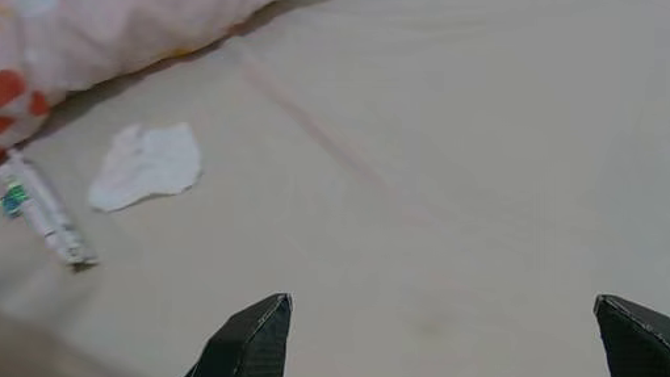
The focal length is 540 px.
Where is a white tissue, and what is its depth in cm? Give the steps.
Pixel: (155, 162)
Opposite edges: (99, 174), (198, 148)
Size in pixels = √((198 − 99)² + (174 − 148)²) = 102 px
Real size ≈ 8.8 cm
Distance = focal length × real size ÷ size in pixels = 540 × 8.8 ÷ 102 = 46.6 cm
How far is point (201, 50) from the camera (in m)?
0.58
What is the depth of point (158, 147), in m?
0.50
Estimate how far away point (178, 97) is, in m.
0.54
